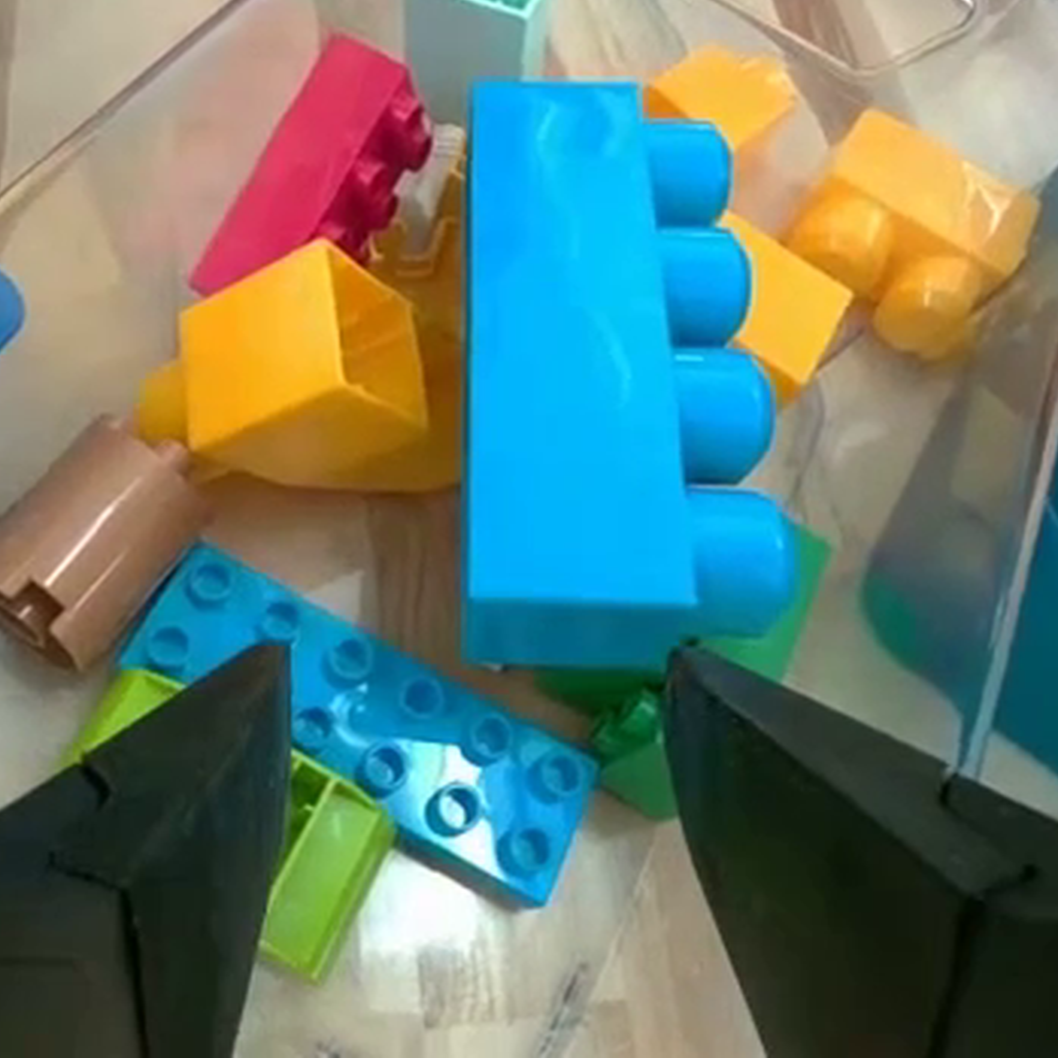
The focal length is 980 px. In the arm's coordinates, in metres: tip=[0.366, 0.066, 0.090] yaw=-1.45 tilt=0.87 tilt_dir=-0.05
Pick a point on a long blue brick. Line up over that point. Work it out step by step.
Long blue brick: pixel (480, 783)
Going straight down, the gripper lands at: (356, 824)
Error right in the picture ≈ 0.027 m
Error up in the picture ≈ 0.011 m
Picture right, in the arm's axes = (cos(yaw), sin(yaw)) = (cos(-1.45), sin(-1.45)) = (0.121, -0.993)
Picture up, in the arm's axes = (-sin(yaw), cos(yaw)) = (0.993, 0.121)
Move = error right * picture right + error up * picture up = 0.027 * (0.121, -0.993) + 0.011 * (0.993, 0.121) = (0.014, -0.025) m
New position = tip + move = (0.366, 0.066) + (0.014, -0.025) = (0.380, 0.041) m
Distance to move = sqrt(0.014^2 + (-0.025)^2) = 0.029 m
Already lined up (within 0.02 m)? 0.029 >= 0.02, so no
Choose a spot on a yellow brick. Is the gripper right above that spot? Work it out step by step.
Yellow brick: pixel (298, 344)
Going straight down, the gripper lands at: (356, 824)
Error right in the picture ≈ -0.018 m
Error up in the picture ≈ 0.082 m
Picture right, in the arm's axes = (cos(yaw), sin(yaw)) = (cos(-1.45), sin(-1.45)) = (0.121, -0.993)
Picture up, in the arm's axes = (-sin(yaw), cos(yaw)) = (0.993, 0.121)
Move = error right * picture right + error up * picture up = -0.018 * (0.121, -0.993) + 0.082 * (0.993, 0.121) = (0.079, 0.028) m
New position = tip + move = (0.366, 0.066) + (0.079, 0.028) = (0.445, 0.094) m
Distance to move = sqrt(0.079^2 + 0.028^2) = 0.084 m
Lined up (within 0.02 m)? 0.084 >= 0.02, so no
